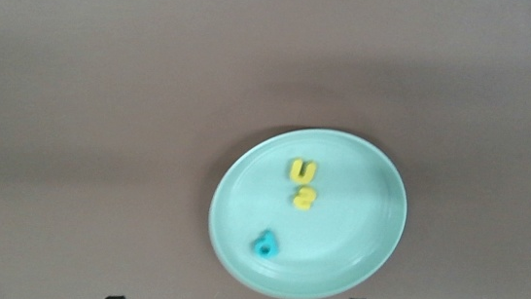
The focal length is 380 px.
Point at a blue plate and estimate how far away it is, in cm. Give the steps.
Location: (290, 246)
Edge pixels: (209, 220), (405, 207)
Span in pixels = sqrt((405 - 209)**2 + (220 - 207)**2) = 196 px
Real span ~ 20.0 cm
Depth = focal length * real span / span in pixels = 380 * 20.0 / 196 = 38.8 cm
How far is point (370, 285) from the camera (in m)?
0.453
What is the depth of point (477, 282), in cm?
45.7
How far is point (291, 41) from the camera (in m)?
0.335
